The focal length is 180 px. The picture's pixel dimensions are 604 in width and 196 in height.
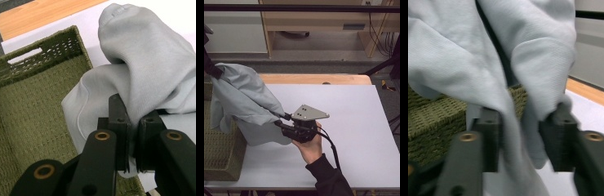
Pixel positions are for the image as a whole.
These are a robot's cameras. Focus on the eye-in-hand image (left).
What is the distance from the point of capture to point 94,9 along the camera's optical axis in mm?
482

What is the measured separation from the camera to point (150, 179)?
0.416 metres

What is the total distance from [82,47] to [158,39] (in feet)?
0.841

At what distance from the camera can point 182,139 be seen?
68 millimetres

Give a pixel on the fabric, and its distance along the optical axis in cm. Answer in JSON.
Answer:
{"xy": [156, 81], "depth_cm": 9.0}

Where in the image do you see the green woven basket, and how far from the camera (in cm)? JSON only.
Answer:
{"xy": [12, 107], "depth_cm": 44.7}

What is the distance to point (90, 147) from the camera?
6.6 cm

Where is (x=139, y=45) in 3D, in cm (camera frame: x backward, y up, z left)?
(-10.2, 3.1, -2.4)

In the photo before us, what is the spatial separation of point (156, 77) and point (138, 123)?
0.026 meters

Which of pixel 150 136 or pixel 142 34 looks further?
pixel 142 34

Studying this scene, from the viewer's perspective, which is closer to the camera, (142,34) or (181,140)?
(181,140)

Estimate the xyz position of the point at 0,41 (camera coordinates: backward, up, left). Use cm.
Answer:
(-117.1, 36.7, 62.9)

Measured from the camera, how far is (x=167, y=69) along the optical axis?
9.1 centimetres

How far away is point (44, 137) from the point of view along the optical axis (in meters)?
0.432

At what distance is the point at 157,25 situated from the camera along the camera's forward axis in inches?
4.23

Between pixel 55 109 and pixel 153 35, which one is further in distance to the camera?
pixel 55 109

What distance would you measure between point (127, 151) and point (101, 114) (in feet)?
0.170

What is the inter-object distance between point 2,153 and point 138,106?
1.288 feet

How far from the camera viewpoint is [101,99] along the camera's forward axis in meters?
0.134
